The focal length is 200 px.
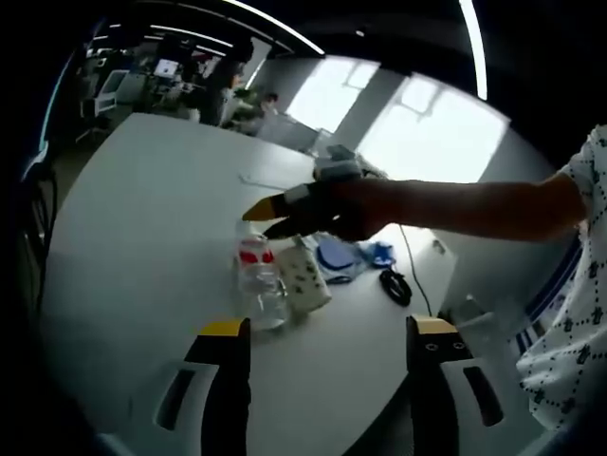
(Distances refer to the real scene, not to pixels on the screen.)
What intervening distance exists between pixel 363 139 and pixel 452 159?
1.38m

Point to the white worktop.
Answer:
(143,218)

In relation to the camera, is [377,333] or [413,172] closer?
[377,333]

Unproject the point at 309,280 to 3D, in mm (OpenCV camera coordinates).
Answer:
(-18, 61, 256)

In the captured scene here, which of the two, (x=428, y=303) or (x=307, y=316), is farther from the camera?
(x=428, y=303)

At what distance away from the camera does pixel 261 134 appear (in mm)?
1519

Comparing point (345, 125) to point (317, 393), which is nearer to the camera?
point (317, 393)

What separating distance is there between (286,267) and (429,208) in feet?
0.65

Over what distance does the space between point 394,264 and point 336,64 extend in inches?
171.32

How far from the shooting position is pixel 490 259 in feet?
5.65

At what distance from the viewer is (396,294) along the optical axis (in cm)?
44.8

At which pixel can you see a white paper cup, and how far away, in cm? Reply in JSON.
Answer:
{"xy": [302, 278], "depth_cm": 25.5}

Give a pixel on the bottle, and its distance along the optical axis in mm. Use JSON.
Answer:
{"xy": [259, 285], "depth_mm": 216}

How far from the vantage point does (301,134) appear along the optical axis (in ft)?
5.81

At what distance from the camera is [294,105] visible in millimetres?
3776

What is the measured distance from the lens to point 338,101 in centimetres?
309.3

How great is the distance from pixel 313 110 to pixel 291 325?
13.412 feet

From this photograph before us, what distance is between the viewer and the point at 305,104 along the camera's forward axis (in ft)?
11.71

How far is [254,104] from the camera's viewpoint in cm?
271.1

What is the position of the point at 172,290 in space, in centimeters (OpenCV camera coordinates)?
(-18.0, 6.7, 18.2)

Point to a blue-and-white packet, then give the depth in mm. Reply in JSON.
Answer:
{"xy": [335, 256], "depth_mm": 430}
